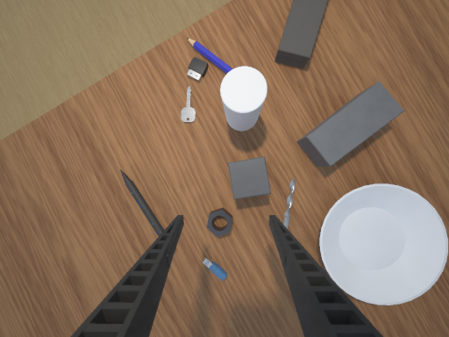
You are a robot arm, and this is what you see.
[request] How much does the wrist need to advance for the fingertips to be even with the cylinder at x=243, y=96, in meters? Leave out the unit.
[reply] 0.069
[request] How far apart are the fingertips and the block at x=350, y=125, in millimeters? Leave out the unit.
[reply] 184
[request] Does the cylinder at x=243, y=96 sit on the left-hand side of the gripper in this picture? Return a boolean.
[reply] False
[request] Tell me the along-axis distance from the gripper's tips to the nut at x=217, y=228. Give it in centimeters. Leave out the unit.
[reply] 9.2
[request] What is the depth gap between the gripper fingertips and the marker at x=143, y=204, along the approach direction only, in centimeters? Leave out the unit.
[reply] 10.9
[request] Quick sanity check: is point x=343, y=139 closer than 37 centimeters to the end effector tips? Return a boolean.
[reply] True
